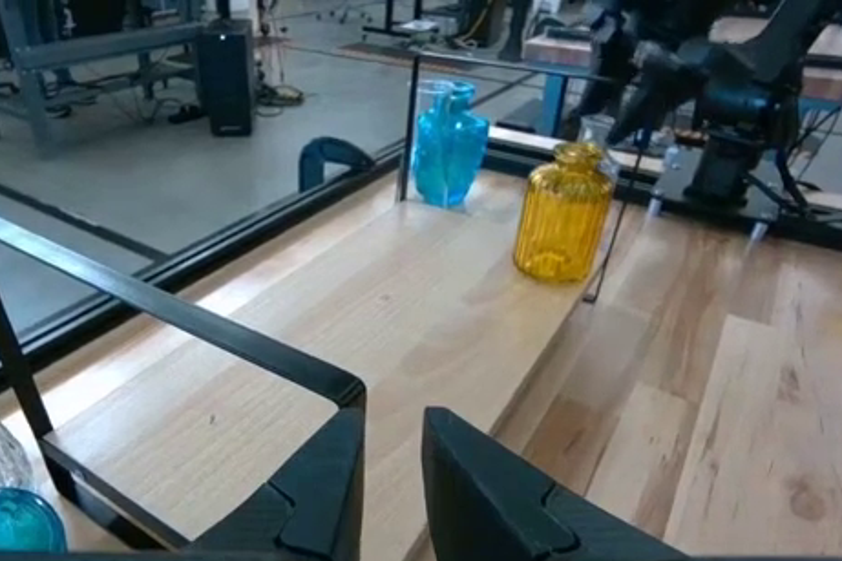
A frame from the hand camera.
Approach-axis distance from fingertips to the amber-yellow vase seen at 570,189, please.
a) 24.0 cm
b) 34.5 cm
-> b
Does the amber-yellow vase seen at 570,189 lie left or right of the jaws?
a) left
b) right
-> b
